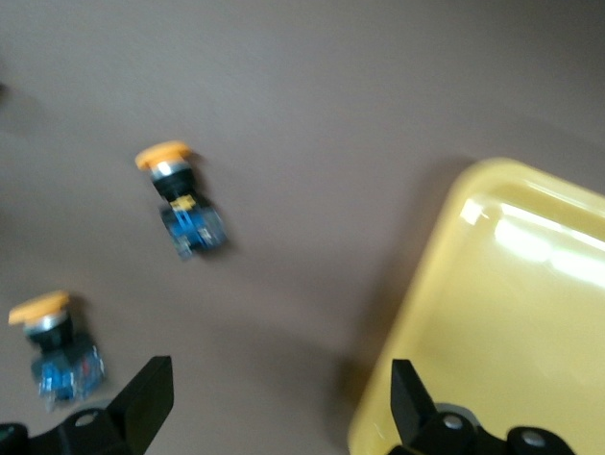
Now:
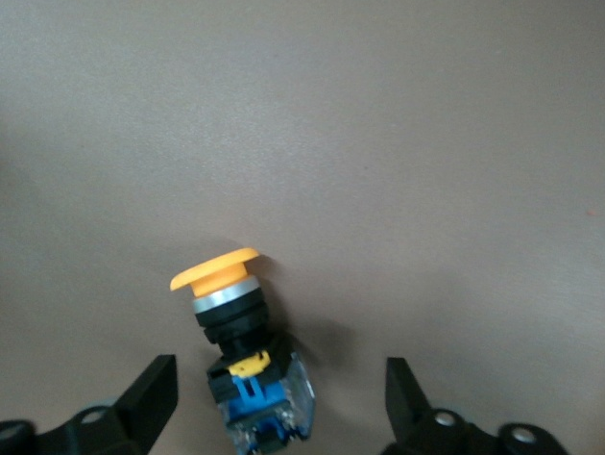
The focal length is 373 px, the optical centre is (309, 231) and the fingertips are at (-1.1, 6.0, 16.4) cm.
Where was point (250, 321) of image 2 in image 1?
[184, 186]
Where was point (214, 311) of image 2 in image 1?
[163, 180]
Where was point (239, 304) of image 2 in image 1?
[178, 176]
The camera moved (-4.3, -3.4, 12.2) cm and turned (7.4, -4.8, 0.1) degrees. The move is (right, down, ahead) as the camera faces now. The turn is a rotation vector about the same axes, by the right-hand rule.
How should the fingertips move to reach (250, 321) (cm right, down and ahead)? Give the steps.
In image 1: (184, 186)
Lens distortion: small
Corrected for the turn = (184, 186) rotated by (-7.4, 4.8, -0.1) degrees = (219, 235)
Shift in y = 235 - 321 = -86 px
Pixels from centre = 235 - 231 = 4 px
Depth = (focal length * move down - pixels from centre * move ahead) / shift = (373 * (-3.4) - 4 * 12.2) / (-86) = (-1268.2 - 48.8) / (-86) = -1317 / (-86) = 15.3 cm
Right of the camera = (x - centre x) * depth / focal length = (250 - 309) * 15.3 / 373 = -2.4 cm
Down from the camera = (y - centre y) * depth / focal length = (321 - 231) * 15.3 / 373 = 3.7 cm
Offset = (right, down, depth) - fingertips = (-2.4, 3.7, 15.3) - (-1.1, 6.0, 16.4) = (-1.3, -2.3, -1.1) cm
Between the fingers? no
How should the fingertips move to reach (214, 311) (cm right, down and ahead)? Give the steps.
In image 1: (163, 180)
Lens distortion: small
Corrected for the turn = (163, 180) rotated by (-7.4, 4.8, -0.1) degrees = (199, 229)
Shift in y = 229 - 311 = -82 px
Pixels from centre = 229 - 231 = -2 px
Depth = (focal length * move down - pixels from centre * move ahead) / shift = (373 * (-3.4) - (-2) * 12.2) / (-82) = (-1268.2 - (-24.4)) / (-82) = -1243.8 / (-82) = 15.2 cm
Right of the camera = (x - centre x) * depth / focal length = (214 - 309) * 15.2 / 373 = -3.9 cm
Down from the camera = (y - centre y) * depth / focal length = (311 - 231) * 15.2 / 373 = 3.3 cm
Offset = (right, down, depth) - fingertips = (-3.9, 3.3, 15.2) - (-1.1, 6.0, 16.4) = (-2.8, -2.7, -1.2) cm
Between the fingers? no
